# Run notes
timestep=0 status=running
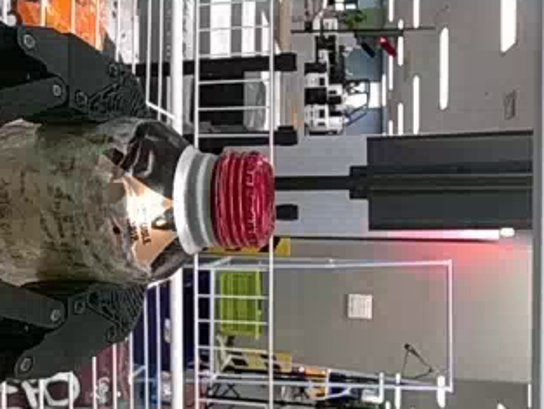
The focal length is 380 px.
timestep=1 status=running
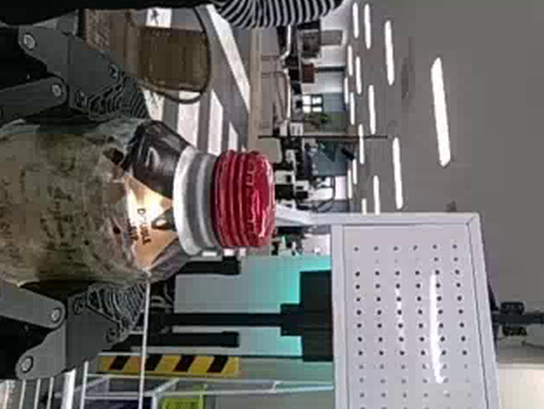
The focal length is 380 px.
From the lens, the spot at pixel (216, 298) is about 2.10 m away.
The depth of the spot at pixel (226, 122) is 5.25 m.
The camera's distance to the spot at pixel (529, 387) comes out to 1.83 m.
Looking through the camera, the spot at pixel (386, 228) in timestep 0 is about 1.31 m away.
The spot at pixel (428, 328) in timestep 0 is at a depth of 1.82 m.
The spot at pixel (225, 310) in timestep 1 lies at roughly 2.07 m from the camera.
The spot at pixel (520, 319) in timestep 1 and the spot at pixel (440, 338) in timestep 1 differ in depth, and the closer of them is the spot at pixel (440, 338) in timestep 1.
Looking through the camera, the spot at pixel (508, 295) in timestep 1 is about 2.79 m away.
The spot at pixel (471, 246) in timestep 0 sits 1.84 m from the camera.
